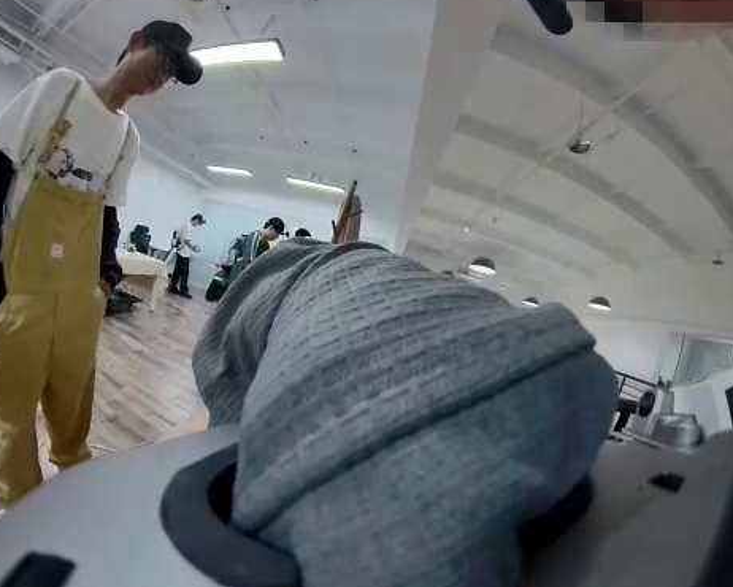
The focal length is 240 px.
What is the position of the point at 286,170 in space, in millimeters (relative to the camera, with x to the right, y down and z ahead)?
(-1789, -2728, 4895)

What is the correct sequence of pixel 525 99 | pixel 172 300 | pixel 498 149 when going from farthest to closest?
pixel 172 300 > pixel 498 149 > pixel 525 99

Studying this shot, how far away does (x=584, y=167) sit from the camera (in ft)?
7.64

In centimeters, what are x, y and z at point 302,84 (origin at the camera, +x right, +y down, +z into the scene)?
(-89.3, -280.6, 260.4)

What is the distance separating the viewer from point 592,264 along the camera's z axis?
4521 millimetres

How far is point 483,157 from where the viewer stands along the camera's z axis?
3098 millimetres

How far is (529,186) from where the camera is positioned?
129.07 inches

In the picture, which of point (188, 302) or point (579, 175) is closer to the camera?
point (579, 175)

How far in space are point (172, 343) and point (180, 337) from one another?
0.24 m

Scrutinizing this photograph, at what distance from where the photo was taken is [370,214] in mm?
5315

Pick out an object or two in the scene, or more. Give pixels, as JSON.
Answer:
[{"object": "grey garment", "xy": [399, 408]}]

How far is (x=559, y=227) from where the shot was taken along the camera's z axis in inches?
154.52

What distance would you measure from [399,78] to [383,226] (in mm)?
3350

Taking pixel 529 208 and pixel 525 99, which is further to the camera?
pixel 529 208

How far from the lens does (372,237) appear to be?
5.68 meters

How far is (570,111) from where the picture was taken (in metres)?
1.68

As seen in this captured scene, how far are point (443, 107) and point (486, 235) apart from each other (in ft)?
16.56

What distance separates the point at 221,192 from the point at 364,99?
149.98 inches
